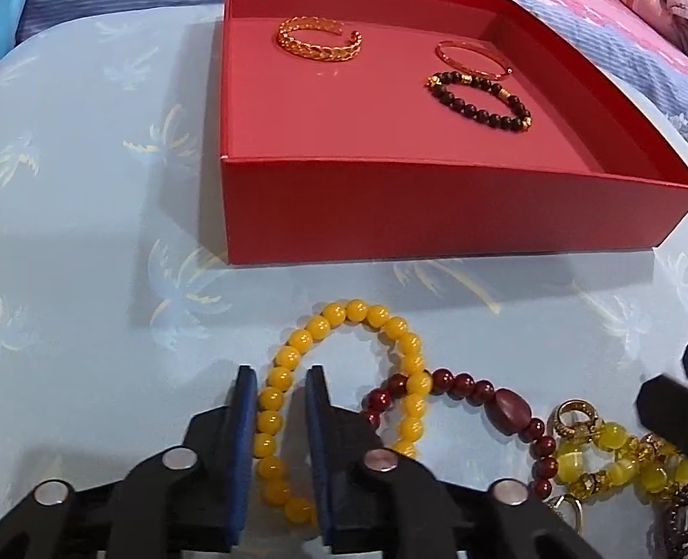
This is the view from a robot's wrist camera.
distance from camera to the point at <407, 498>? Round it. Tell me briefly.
The point at <407, 498> appears at a camera distance of 0.07 m.

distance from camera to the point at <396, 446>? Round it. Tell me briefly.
The point at <396, 446> appears at a camera distance of 0.12 m.

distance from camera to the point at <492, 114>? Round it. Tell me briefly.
The point at <492, 114> appears at a camera distance of 0.23 m.

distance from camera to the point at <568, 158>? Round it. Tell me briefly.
The point at <568, 158> appears at a camera distance of 0.23 m.

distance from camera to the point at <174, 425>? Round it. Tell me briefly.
The point at <174, 425> appears at a camera distance of 0.11 m.

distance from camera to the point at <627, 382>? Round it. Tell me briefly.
The point at <627, 382> appears at a camera distance of 0.15 m.

